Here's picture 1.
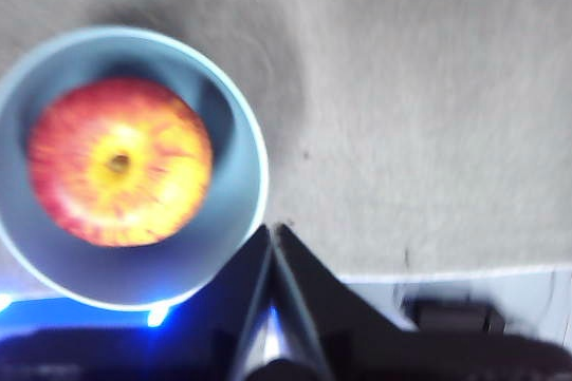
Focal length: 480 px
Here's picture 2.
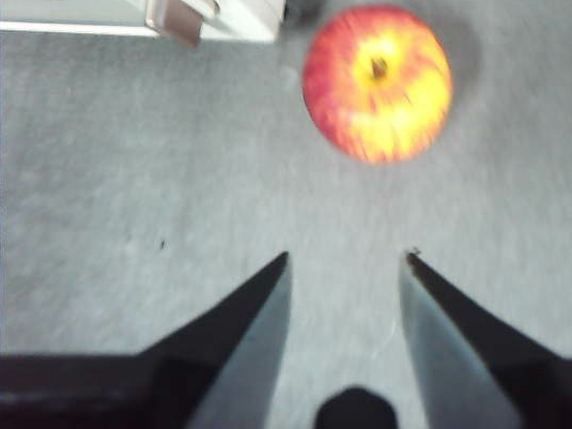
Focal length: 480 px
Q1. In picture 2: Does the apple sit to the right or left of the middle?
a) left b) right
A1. b)

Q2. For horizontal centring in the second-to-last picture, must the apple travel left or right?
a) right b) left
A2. a)

